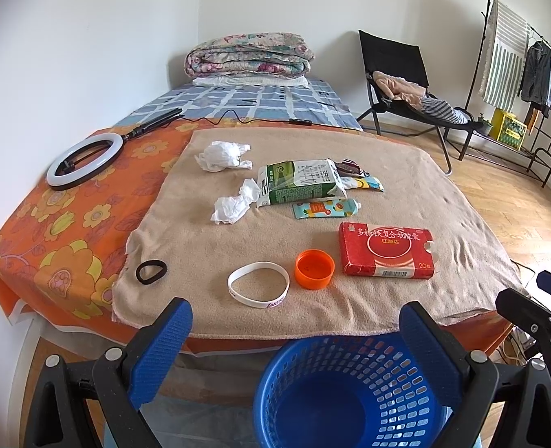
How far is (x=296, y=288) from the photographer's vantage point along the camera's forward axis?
0.288m

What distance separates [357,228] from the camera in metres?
0.336

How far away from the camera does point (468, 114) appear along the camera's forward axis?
4.195 ft

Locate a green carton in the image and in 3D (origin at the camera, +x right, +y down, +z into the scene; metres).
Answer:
(303, 182), at (0.043, -0.066, 0.394)

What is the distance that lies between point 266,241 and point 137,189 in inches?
11.47

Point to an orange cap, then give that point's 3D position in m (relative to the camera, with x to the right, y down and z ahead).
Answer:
[314, 268], at (0.048, 0.055, 0.307)

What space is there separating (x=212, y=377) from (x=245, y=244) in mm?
343

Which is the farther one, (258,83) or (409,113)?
(258,83)

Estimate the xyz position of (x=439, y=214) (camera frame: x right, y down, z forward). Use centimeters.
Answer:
(32.3, -2.1, 42.0)

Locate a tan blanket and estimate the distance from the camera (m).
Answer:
[415,201], 0.440 m

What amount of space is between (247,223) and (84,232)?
0.970 feet

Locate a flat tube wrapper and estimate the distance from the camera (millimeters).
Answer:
(325, 208), 387 millimeters

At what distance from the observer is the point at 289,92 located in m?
1.171

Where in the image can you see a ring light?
(84, 164)

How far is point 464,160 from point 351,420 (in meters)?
1.960

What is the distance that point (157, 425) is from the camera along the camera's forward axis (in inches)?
13.94

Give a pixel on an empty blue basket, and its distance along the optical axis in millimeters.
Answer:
(349, 413), 392 millimeters

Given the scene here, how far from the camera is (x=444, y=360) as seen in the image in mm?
64

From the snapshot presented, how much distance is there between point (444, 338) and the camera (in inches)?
2.88

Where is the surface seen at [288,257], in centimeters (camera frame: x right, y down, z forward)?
(1.6, 4.3, 32.2)

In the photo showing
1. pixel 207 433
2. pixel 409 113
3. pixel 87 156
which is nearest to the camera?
pixel 207 433

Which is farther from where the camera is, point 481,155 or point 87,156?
point 481,155

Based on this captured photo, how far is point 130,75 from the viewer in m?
0.851
